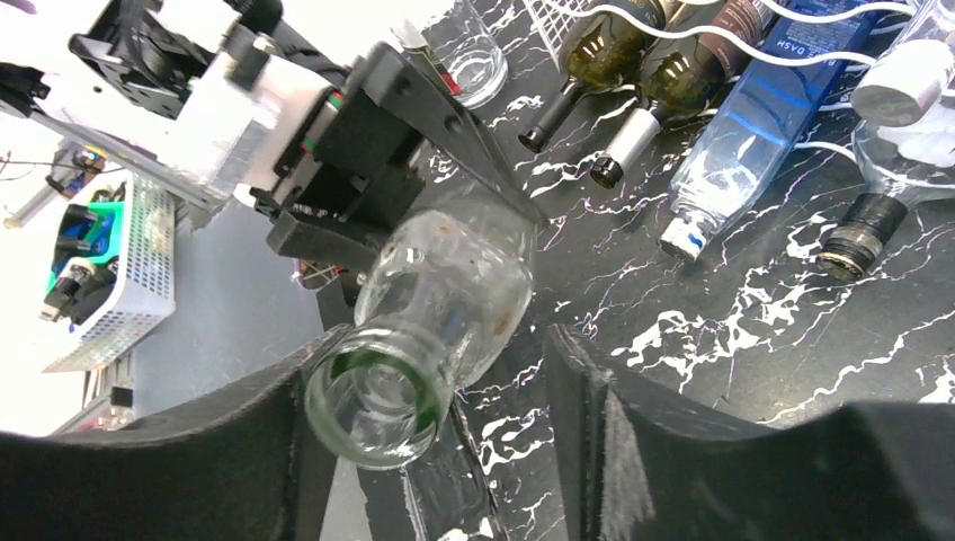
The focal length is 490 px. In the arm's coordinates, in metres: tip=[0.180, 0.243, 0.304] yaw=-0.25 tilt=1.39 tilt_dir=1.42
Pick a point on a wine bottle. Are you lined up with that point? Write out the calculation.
Wine bottle: pixel (681, 87)
Where the gripper would land, going straight down: (644, 452)
Offset right in the image ≈ 0.094 m
Offset up in the image ≈ 0.282 m
Image right, in the arm's axes = (cos(yaw), sin(yaw)) = (cos(-0.25), sin(-0.25)) = (0.969, -0.247)
Image up, in the arm's axes = (-sin(yaw), cos(yaw)) = (0.247, 0.969)
Move = offset right × image right + offset up × image up = 0.094 × (0.969, -0.247) + 0.282 × (0.247, 0.969) = (0.161, 0.250) m
Goal = tip + move = (0.180, 0.243) + (0.161, 0.250) = (0.341, 0.493) m
Length of the move = √(0.161² + 0.250²) = 0.297 m
Lined up (within 0.02 m)? 0.297 ≥ 0.02, so no
